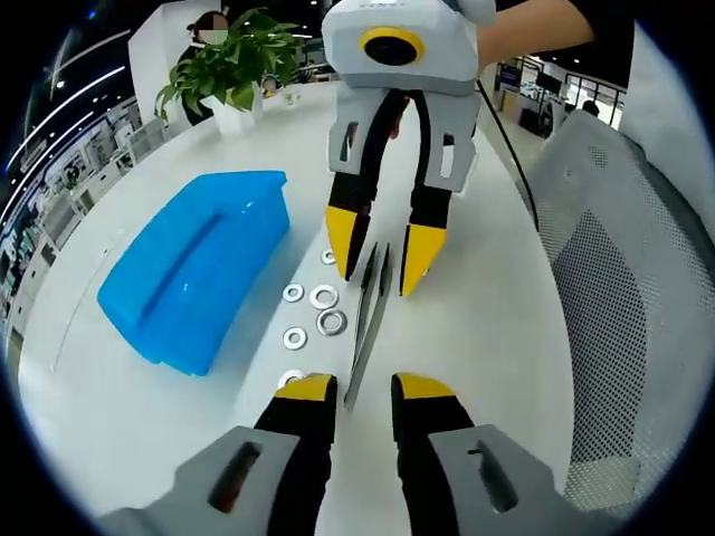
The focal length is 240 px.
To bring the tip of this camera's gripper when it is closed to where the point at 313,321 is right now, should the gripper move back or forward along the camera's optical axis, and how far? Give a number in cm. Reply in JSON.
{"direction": "forward", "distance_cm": 3.0}

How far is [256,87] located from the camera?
0.384 meters

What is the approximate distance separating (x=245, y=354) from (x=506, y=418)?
16.4cm

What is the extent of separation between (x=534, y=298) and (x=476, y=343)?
2.74 inches

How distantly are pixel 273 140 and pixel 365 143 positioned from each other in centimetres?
35.9

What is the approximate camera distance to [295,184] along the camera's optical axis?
25.7 centimetres

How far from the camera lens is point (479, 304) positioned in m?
0.150

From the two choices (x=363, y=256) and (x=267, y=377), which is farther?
(x=363, y=256)

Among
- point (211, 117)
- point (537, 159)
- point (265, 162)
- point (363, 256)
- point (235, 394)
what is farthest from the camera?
point (211, 117)

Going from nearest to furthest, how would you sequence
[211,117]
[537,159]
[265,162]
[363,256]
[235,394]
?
[235,394], [363,256], [537,159], [265,162], [211,117]

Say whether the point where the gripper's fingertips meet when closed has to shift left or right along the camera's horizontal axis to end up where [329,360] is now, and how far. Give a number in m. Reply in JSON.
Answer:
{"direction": "left", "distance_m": 0.023}

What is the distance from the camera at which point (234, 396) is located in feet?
0.364

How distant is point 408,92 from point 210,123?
1000 mm

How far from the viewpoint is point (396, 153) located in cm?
30.9

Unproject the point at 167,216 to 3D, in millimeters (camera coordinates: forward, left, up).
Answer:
(162, 184, 50)

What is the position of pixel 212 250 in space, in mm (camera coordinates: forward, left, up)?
(188, 139, 17)

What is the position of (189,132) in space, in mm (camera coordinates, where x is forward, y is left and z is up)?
(671, 734, 580)

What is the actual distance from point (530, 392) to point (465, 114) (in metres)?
0.169

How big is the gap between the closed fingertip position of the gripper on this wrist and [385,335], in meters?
0.031

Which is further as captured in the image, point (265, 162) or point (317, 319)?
point (265, 162)

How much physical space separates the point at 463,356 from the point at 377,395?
0.056 m

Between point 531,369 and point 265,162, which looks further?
point 265,162

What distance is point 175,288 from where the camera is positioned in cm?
16.0

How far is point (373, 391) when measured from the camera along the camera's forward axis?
0.117 meters

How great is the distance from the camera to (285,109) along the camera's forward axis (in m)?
0.585

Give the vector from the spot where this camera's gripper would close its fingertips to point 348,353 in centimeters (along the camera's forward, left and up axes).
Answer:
(1.6, 1.2, 0.9)

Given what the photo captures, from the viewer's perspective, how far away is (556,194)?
0.210 metres
